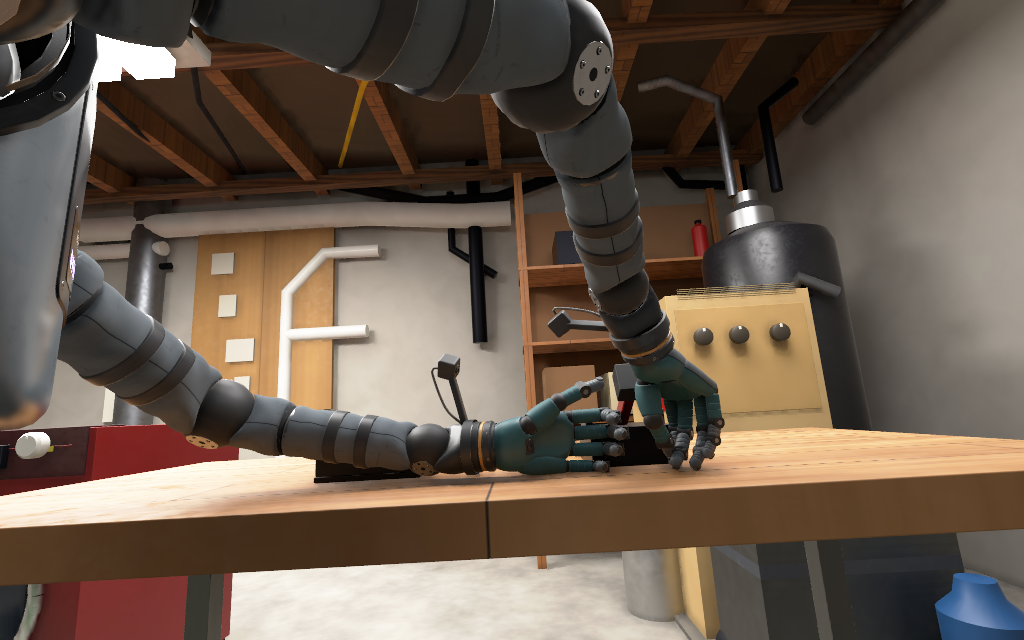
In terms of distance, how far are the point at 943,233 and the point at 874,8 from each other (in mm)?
1212

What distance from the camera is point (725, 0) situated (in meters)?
2.61

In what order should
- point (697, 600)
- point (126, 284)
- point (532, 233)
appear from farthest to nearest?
1. point (126, 284)
2. point (532, 233)
3. point (697, 600)

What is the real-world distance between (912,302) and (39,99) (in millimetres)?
3212

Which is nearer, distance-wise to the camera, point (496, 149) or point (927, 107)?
point (927, 107)

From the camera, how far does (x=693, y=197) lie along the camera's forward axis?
158.01 inches

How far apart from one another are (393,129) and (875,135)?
2.91 metres

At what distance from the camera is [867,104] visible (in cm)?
267.6

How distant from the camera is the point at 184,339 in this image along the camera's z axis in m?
3.86

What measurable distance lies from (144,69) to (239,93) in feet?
1.98

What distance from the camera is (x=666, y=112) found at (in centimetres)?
358.6

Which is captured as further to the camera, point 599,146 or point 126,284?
point 126,284

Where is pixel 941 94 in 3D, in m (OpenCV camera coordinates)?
(2.029, -1.066, 2.222)

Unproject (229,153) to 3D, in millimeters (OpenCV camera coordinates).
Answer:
(-2278, -1343, 3792)

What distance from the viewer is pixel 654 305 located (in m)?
0.50

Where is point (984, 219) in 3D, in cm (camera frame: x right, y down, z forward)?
(206.5, -43.9, 205.6)

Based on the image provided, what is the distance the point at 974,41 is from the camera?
205.4 cm

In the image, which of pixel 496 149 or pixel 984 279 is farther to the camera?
pixel 496 149

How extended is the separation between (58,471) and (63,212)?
1591mm

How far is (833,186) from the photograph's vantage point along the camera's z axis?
3.00 m

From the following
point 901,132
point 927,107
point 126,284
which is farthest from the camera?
point 126,284

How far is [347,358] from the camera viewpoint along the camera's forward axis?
12.483 ft

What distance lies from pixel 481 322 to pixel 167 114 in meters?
2.64
